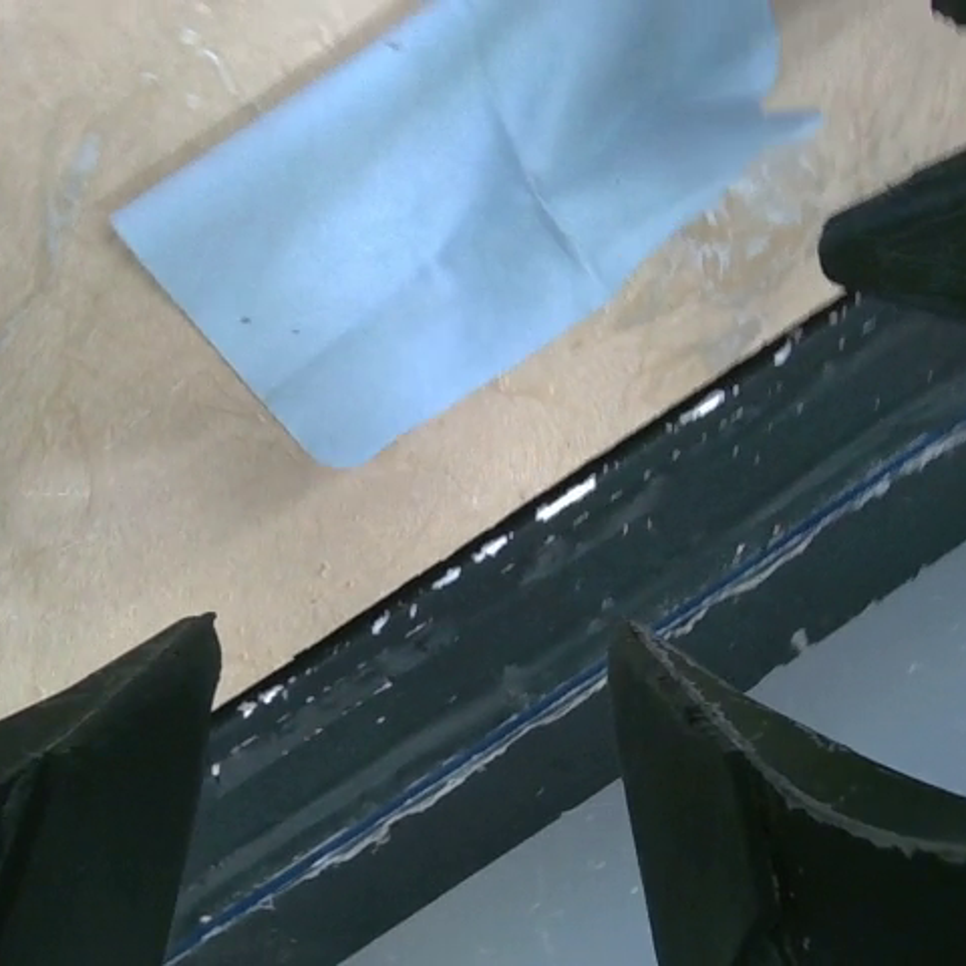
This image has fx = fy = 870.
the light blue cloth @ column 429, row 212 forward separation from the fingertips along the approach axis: 79 millimeters
